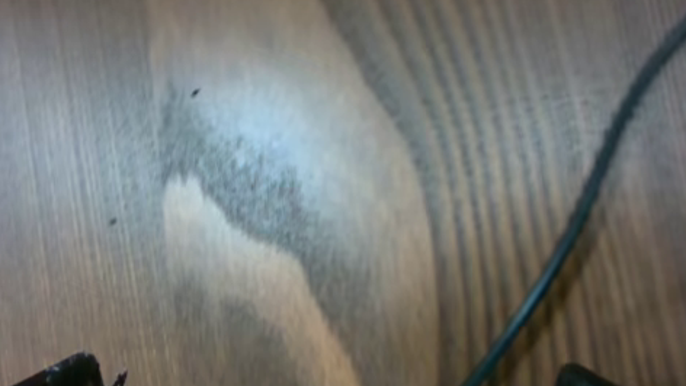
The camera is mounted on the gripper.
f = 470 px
1. what is distance of the spot at pixel (x=255, y=61) to the camera
A. 16.5 cm
B. 5.8 cm
C. 9.8 cm
A.
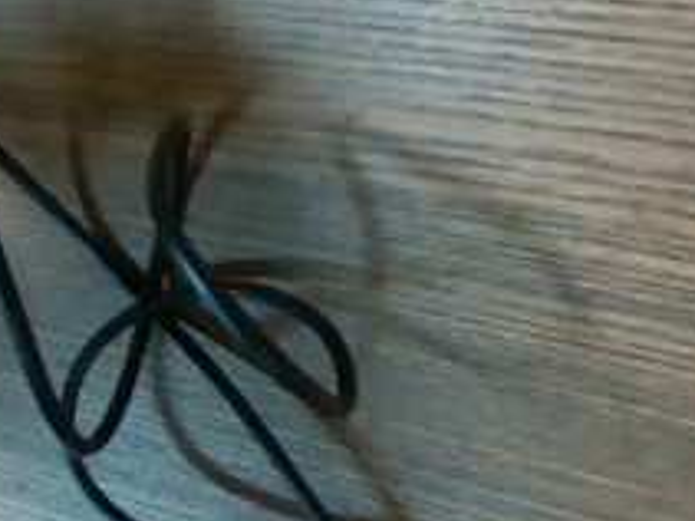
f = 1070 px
2. what is distance of the spot at pixel (x=278, y=8) to the camera
A. 29.4 cm
B. 20.7 cm
B.
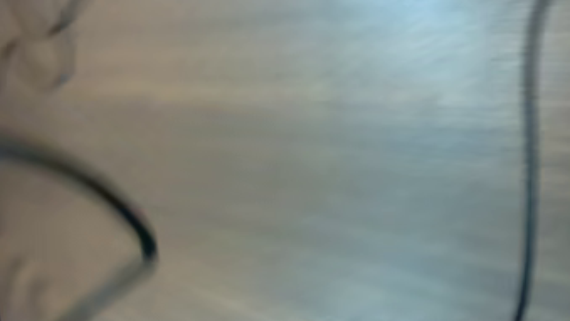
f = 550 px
3. what is distance of the spot at pixel (x=142, y=189) to the camera
A. 19.6 cm
B. 12.8 cm
C. 46.3 cm
D. 30.1 cm
C.
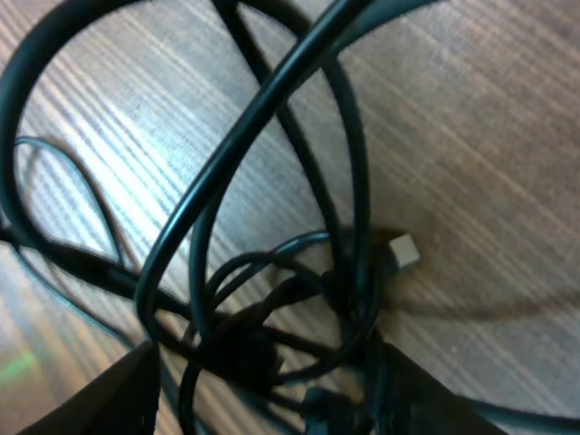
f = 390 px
4. what is distance of the spot at pixel (x=247, y=100) to the camera
A. 6.6 cm
B. 13.0 cm
B.
